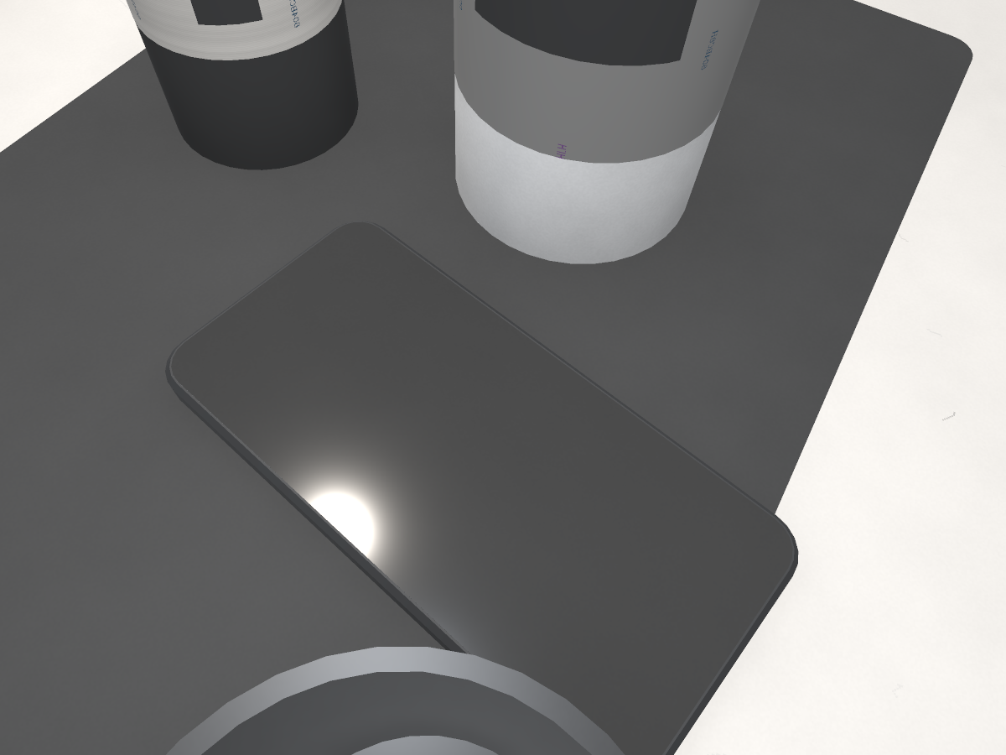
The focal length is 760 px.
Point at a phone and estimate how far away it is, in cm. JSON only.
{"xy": [490, 483], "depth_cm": 18.1}
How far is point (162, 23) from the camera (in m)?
0.201
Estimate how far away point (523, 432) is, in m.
0.188
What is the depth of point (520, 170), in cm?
20.3
